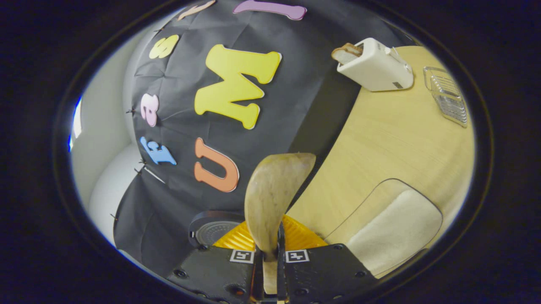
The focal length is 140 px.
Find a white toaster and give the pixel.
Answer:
[374,63]

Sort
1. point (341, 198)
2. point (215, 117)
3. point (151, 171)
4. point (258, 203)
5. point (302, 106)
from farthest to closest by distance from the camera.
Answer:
point (151, 171) > point (215, 117) > point (302, 106) > point (341, 198) > point (258, 203)

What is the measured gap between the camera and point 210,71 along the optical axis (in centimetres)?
40.9

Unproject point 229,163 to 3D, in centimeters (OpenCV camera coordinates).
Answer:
(-19.4, -0.9, 69.9)

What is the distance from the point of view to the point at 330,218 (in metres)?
0.41

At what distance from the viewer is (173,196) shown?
36.22 inches

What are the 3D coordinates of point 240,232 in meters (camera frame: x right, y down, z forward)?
(-0.021, 0.062, 0.097)

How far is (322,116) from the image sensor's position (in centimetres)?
48.8

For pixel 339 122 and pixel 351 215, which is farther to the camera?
pixel 339 122

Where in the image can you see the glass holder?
(448,99)

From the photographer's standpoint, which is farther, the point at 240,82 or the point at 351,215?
the point at 240,82

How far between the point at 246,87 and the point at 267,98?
0.310 feet

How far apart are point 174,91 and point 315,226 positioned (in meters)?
0.95

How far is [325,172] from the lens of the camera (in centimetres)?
58.2

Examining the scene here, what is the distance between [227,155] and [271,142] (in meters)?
0.24

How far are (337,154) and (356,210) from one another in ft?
0.96

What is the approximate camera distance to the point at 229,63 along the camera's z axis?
380 millimetres

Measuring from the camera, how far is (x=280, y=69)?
387 millimetres

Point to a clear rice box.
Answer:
(393, 227)

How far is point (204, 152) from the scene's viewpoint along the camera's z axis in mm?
689

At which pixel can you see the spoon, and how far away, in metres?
[274, 194], 0.073 metres
